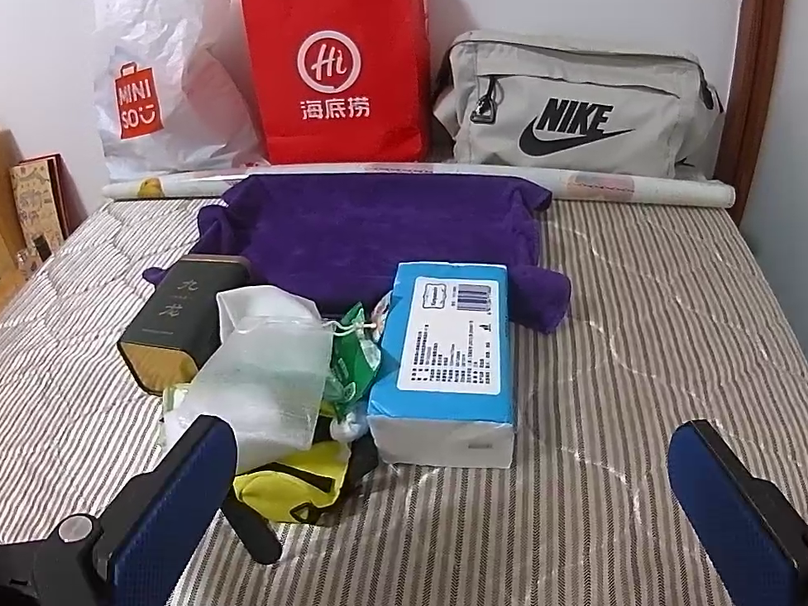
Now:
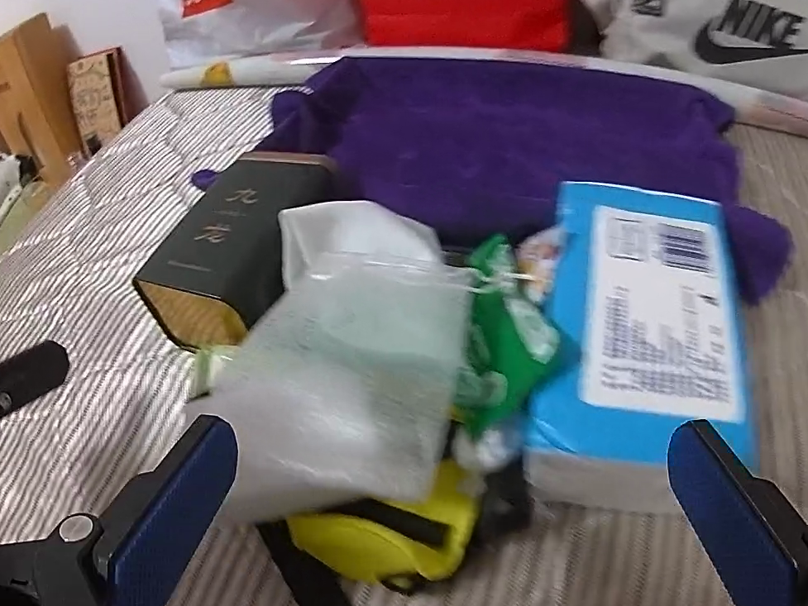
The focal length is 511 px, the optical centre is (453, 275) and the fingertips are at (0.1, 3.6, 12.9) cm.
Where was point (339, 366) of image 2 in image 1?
[255, 385]
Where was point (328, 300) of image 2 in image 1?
[248, 346]
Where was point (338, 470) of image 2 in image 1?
[257, 448]
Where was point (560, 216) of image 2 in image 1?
[394, 286]
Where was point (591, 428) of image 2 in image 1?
[403, 403]
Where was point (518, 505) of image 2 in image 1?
[368, 455]
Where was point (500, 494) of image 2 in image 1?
[361, 456]
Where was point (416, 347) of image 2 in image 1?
[302, 367]
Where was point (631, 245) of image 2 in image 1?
[437, 299]
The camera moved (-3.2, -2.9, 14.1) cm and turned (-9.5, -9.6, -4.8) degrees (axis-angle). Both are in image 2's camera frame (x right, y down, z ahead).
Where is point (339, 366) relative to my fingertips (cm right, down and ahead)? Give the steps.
In image 1: (255, 385)
Lens distortion: small
Without the rotation = (255, 385) rotated by (9.5, 9.6, 4.8) degrees = (347, 283)
Disparity in y = 283 - 366 = -83 px
Pixels from centre = 283 - 275 = 8 px
Depth = (focal length × move down - pixels from centre × move ahead) / disparity = (511 × (-2.9) - 8 × 14.1) / (-83) = (-1481.9 - 112.8) / (-83) = -1594.7 / (-83) = 19.2 cm
Right of the camera = (x - centre x) × depth / focal length = (339 - 453) × 19.2 / 511 = -4.3 cm
Down from the camera = (y - centre y) × depth / focal length = (366 - 275) × 19.2 / 511 = 3.4 cm
From the fingertips = (right, down, depth) - fingertips = (-4.3, 3.4, 19.2) - (0.1, 3.6, 12.9) = (-4.4, -0.2, 6.3) cm
Between the fingers? no
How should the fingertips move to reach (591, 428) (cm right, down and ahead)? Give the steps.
In image 1: (403, 403)
Lens distortion: small
Without the rotation = (403, 403) rotated by (9.5, 9.6, 4.8) degrees = (482, 314)
Disparity in y = 314 - 428 = -114 px
Pixels from centre = 314 - 275 = 39 px
Depth = (focal length × move down - pixels from centre × move ahead) / disparity = (511 × (-2.9) - 39 × 14.1) / (-114) = (-1481.9 - 549.9) / (-114) = -2031.8 / (-114) = 17.8 cm
Right of the camera ≈ 5.1 cm
Down from the camera ≈ 5.7 cm
From the fingertips = (right, down, depth) - fingertips = (5.1, 5.7, 17.8) - (0.1, 3.6, 12.9) = (5.0, 2.1, 4.9) cm
Between the fingers? no
